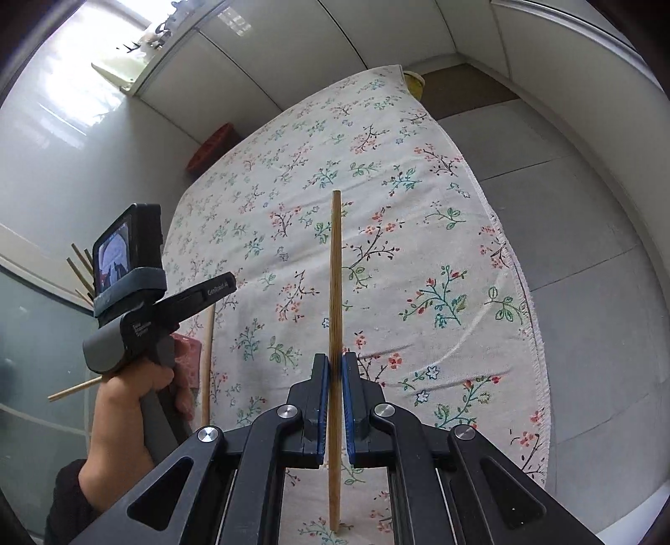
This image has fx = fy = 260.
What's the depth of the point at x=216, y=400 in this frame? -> Roughly 26.5 centimetres from the viewpoint.
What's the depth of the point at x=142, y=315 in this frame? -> Roughly 12.5 centimetres from the viewpoint.
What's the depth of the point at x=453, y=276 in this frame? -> Roughly 17.6 centimetres from the viewpoint.
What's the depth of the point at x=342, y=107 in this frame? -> Roughly 33.7 centimetres from the viewpoint.
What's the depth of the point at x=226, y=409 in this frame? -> Roughly 25.2 centimetres from the viewpoint.
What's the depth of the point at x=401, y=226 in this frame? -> Roughly 21.6 centimetres from the viewpoint.
